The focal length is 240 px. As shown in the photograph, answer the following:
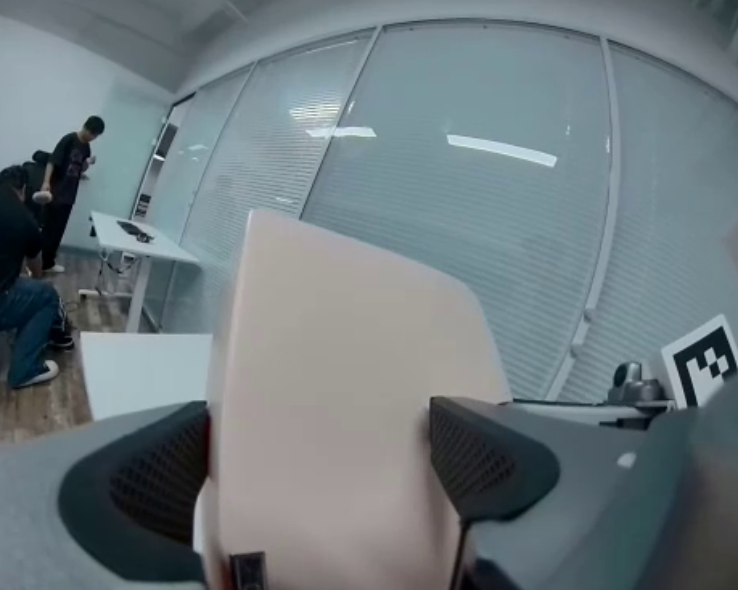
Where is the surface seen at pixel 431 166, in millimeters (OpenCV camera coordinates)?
(236, -457, 812)

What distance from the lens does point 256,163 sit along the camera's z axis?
46.20 inches

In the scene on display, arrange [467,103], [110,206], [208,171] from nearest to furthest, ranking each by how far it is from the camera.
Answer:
[467,103] < [208,171] < [110,206]

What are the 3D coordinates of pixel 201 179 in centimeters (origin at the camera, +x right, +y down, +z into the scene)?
(-121.1, -86.7, 141.7)

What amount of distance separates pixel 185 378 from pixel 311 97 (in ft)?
4.701

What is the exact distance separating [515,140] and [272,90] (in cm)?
148.2

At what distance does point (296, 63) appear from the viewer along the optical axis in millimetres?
1165

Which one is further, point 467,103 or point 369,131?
point 369,131

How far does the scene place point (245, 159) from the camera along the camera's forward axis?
48.13 inches

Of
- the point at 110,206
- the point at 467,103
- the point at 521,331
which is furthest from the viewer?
the point at 110,206

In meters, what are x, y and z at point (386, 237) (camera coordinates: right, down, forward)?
(0.066, -0.207, 0.860)

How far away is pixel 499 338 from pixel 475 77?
3.257ft

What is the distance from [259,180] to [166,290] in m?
1.209

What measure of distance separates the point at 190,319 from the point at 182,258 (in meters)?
0.414

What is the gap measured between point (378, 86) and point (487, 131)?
561mm

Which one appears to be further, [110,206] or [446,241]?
[110,206]

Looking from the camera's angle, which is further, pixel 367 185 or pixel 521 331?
pixel 367 185

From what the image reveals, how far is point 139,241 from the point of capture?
3.489ft

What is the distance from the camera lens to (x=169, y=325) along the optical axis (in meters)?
1.443

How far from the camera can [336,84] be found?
3.318ft

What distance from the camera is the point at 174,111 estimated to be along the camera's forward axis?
2178 millimetres

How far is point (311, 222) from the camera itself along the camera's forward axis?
3.238 feet

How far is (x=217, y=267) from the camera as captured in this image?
4.012ft
